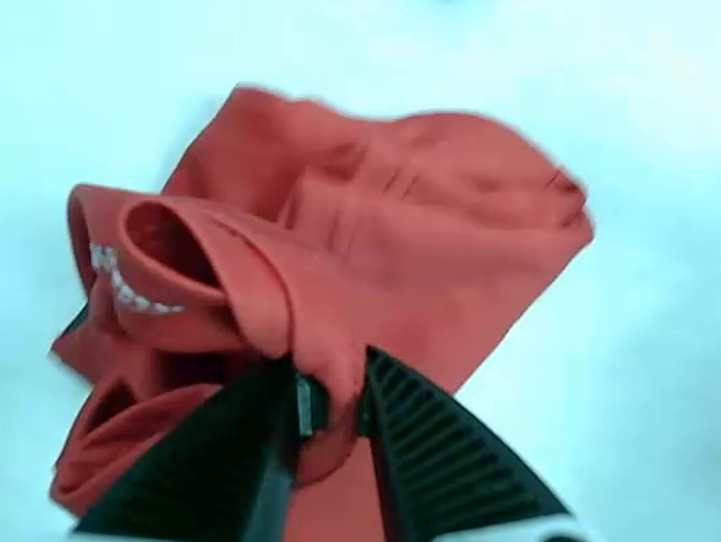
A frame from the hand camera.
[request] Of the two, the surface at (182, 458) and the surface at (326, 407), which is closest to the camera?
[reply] the surface at (182, 458)
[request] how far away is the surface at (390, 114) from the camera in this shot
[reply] 0.194 meters
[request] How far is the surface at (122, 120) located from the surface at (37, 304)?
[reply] 0.076 meters
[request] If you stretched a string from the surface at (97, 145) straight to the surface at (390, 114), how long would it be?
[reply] 0.096 meters
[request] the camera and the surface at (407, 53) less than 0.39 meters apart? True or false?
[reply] true
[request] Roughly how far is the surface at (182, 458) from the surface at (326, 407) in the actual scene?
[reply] 0.036 meters
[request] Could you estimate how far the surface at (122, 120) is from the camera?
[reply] 0.198 meters
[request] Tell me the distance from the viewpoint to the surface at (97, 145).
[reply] 0.200 meters
